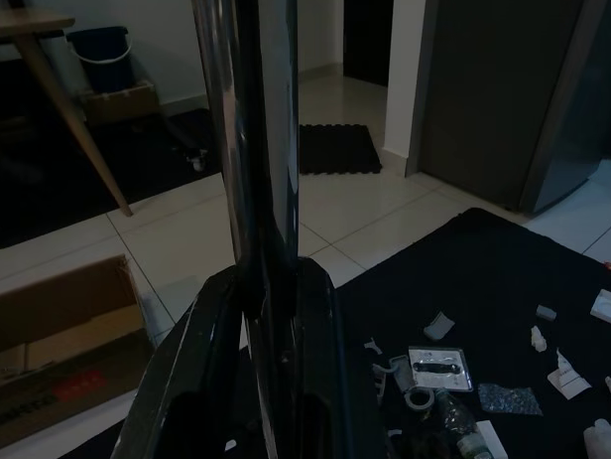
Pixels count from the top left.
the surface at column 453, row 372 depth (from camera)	0.861 meters
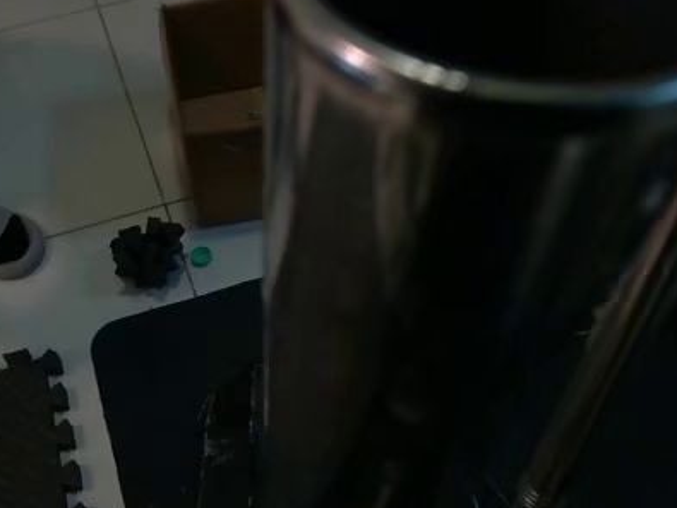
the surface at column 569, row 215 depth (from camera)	0.044 meters
